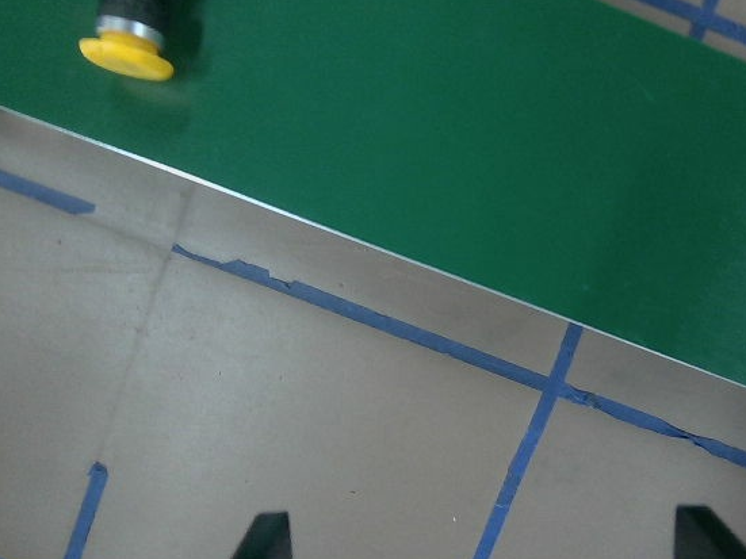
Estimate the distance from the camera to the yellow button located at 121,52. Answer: approx. 0.284 metres
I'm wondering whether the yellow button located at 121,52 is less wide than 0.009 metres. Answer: no
